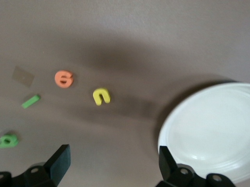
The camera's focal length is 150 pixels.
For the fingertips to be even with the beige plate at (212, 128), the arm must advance 3.5 in.
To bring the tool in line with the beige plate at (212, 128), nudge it right.
